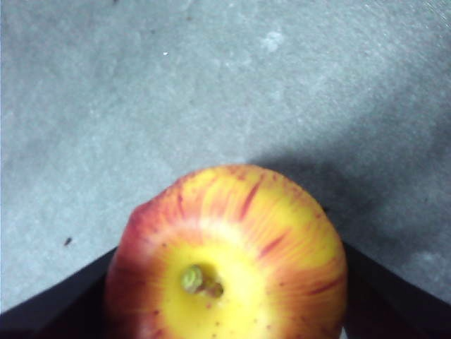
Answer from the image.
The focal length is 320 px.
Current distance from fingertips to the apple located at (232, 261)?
0.050 meters
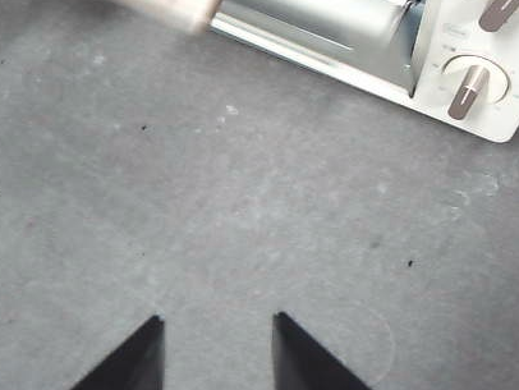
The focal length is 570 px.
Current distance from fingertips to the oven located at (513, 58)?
0.256 meters
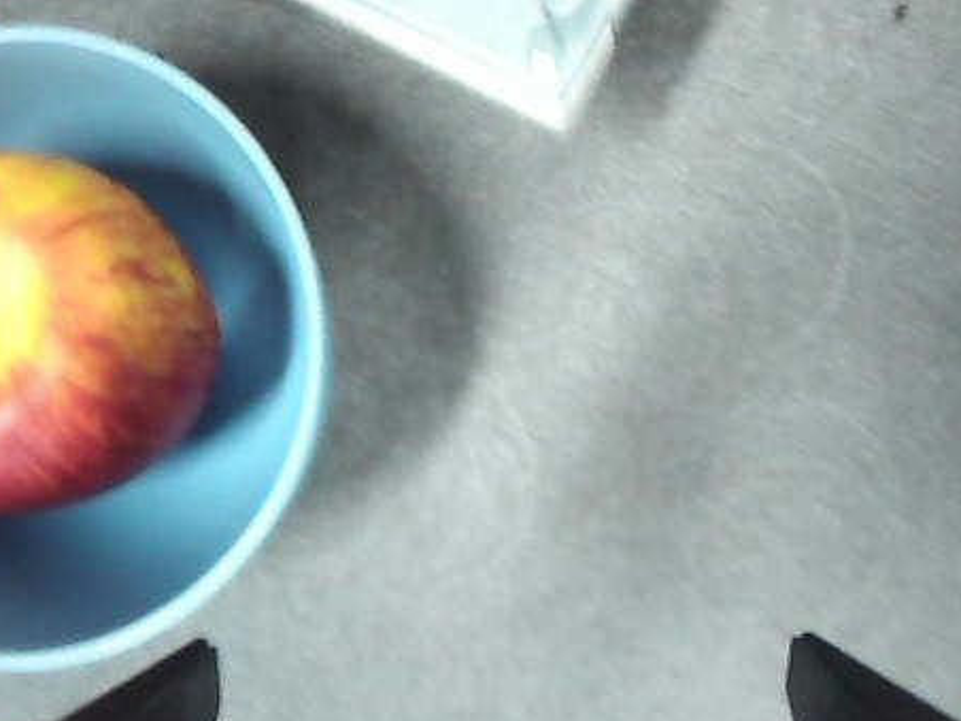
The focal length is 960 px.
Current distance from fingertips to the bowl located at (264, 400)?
0.127 meters
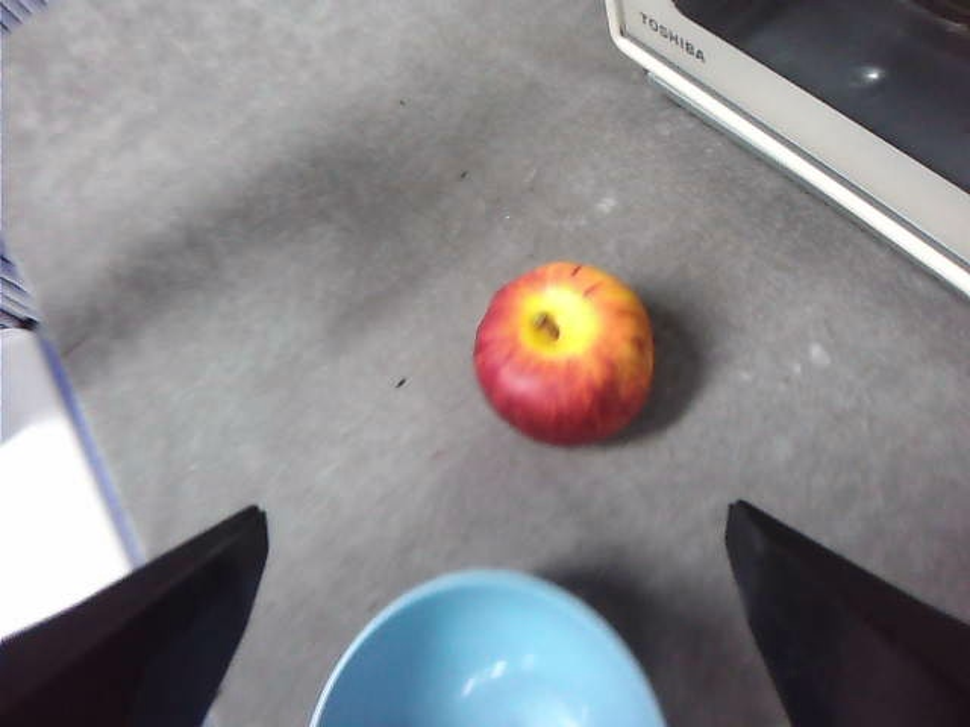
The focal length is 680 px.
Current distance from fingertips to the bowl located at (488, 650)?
0.162 meters
